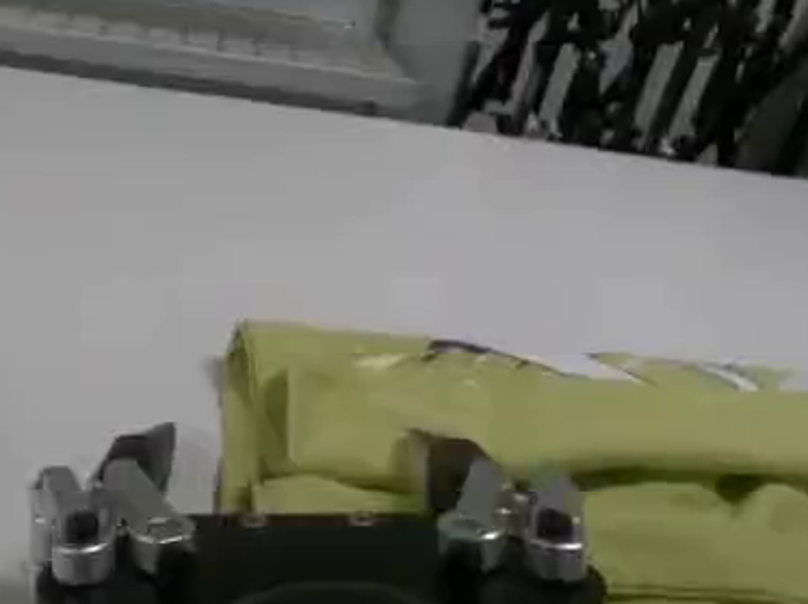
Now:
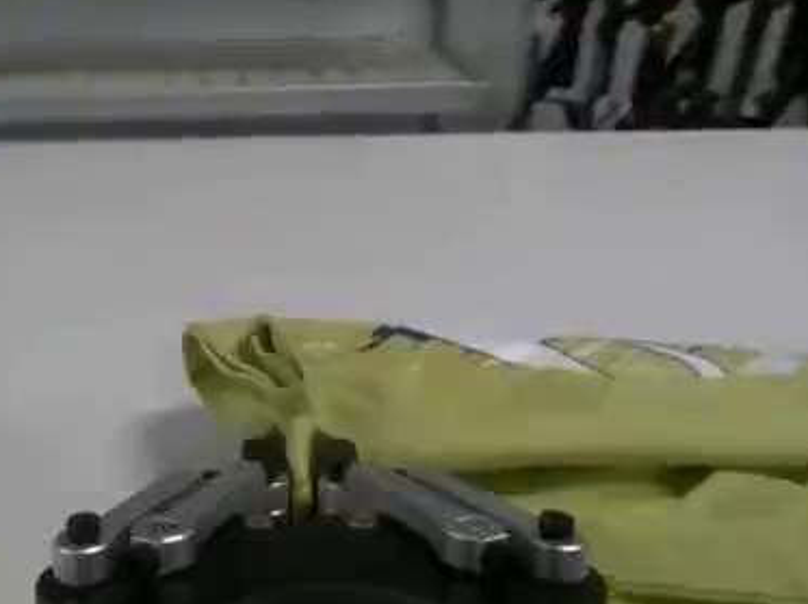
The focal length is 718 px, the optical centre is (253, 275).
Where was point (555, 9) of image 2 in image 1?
[499, 23]
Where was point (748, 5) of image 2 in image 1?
[678, 49]
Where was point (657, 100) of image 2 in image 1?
[581, 127]
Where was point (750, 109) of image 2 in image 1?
[668, 149]
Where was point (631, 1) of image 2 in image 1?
[572, 26]
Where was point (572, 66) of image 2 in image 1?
[512, 80]
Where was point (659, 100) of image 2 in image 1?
[583, 127]
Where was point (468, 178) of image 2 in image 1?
[376, 162]
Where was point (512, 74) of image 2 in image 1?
[450, 79]
